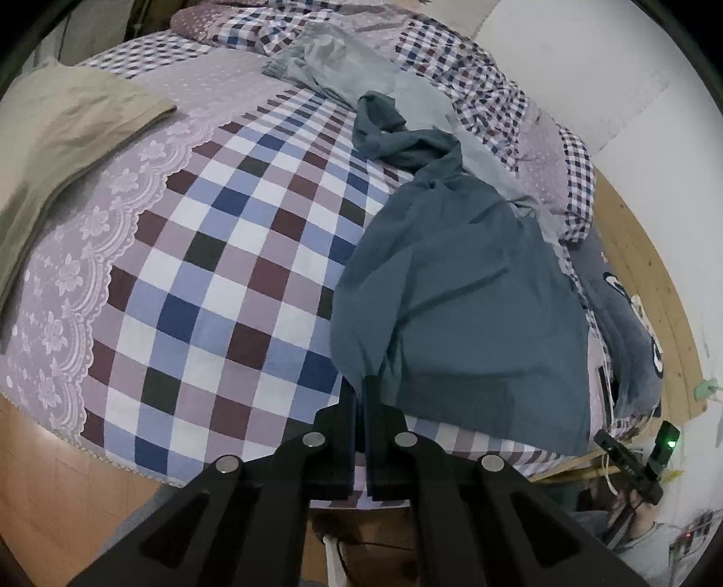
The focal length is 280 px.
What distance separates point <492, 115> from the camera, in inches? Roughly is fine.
27
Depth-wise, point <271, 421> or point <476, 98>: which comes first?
point <271, 421>
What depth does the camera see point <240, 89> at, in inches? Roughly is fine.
11
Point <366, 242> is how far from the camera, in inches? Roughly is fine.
9
